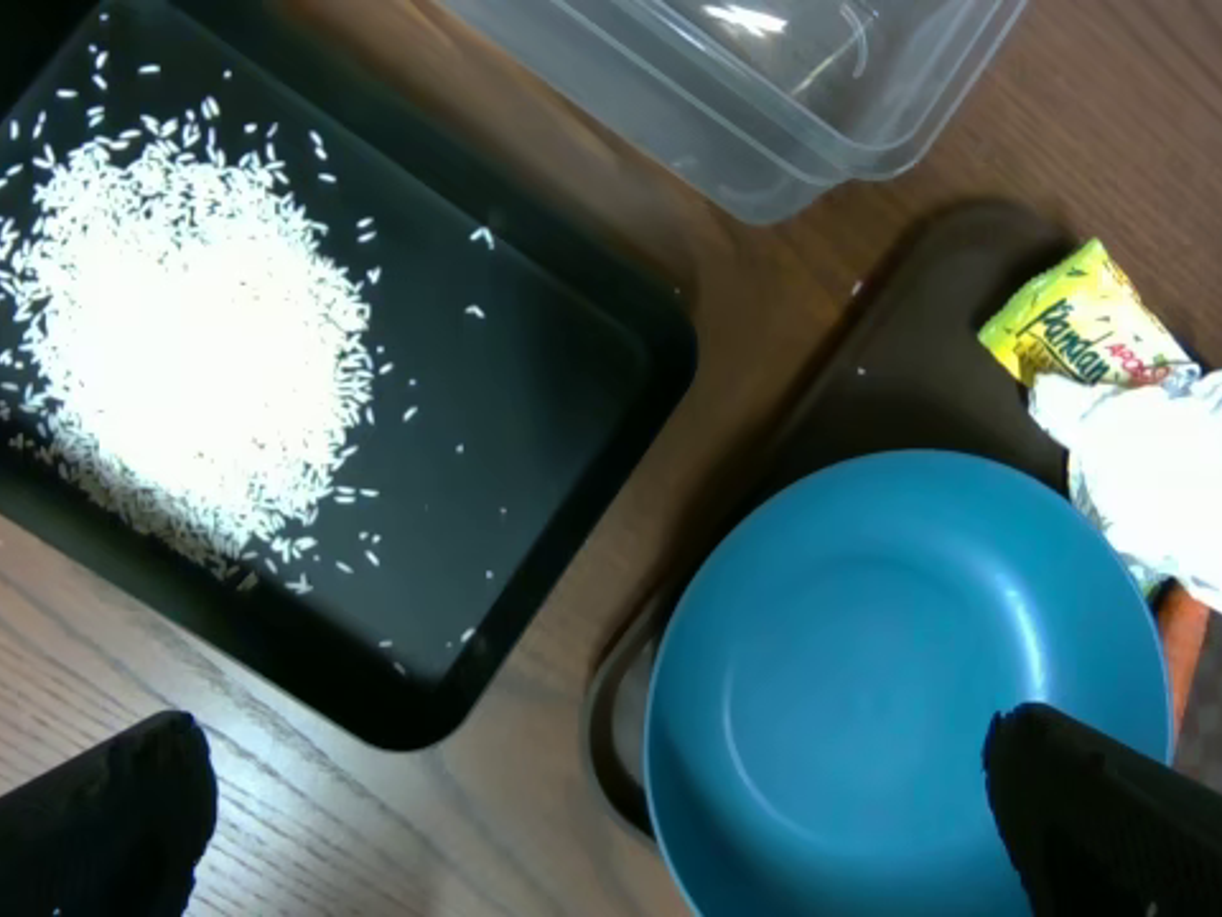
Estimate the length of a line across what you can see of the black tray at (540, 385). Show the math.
Real size ≈ 20.7 cm
Opposite edges: (67, 552), (369, 77)
Size in pixels = √((369 - 67)² + (552 - 77)²) = 563 px
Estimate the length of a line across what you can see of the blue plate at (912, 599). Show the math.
Real size ≈ 19.4 cm
Opposite edges: (653, 683), (1167, 683)
Size in pixels = 1167 - 653 = 514 px
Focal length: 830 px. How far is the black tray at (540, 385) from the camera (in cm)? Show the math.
Depth = focal length · real size / size in pixels = 830 · 20.7 / 563 = 30.5 cm
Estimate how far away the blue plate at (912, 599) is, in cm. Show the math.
Depth = focal length · real size / size in pixels = 830 · 19.4 / 514 = 31.3 cm
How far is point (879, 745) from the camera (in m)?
0.34
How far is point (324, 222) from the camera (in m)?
0.31
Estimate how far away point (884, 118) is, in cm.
30.2
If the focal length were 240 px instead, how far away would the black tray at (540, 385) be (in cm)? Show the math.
Depth = focal length · real size / size in pixels = 240 · 20.7 / 563 = 8.8 cm
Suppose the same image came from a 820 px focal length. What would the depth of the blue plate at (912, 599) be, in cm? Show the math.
Depth = focal length · real size / size in pixels = 820 · 19.4 / 514 = 30.9 cm
